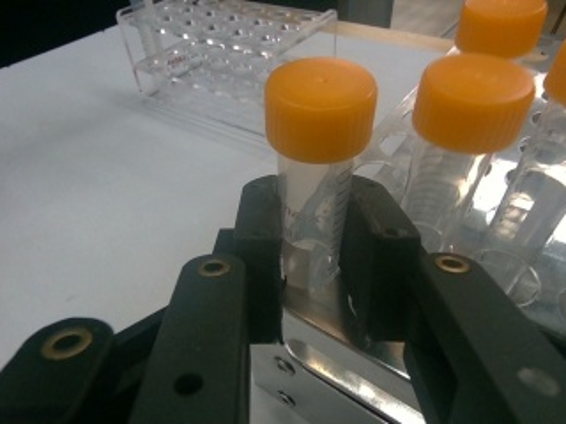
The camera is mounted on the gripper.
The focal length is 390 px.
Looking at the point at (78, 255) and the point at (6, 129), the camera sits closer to the point at (78, 255).
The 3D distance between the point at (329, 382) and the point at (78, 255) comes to 173 millimetres.
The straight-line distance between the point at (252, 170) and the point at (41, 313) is 148 millimetres.
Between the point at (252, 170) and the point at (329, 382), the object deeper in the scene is the point at (252, 170).
